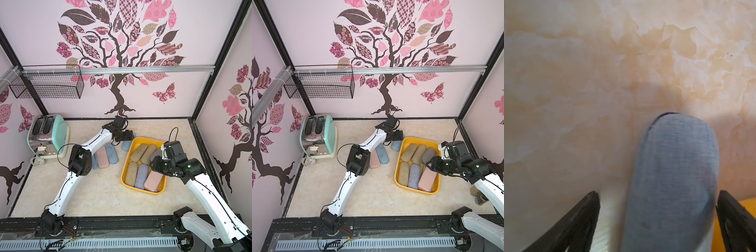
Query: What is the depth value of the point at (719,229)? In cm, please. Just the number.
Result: 9.8
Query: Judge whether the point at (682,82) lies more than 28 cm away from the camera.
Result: no
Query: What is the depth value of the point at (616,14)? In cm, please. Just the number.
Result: 11.0
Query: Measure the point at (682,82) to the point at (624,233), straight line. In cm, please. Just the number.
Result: 11.8
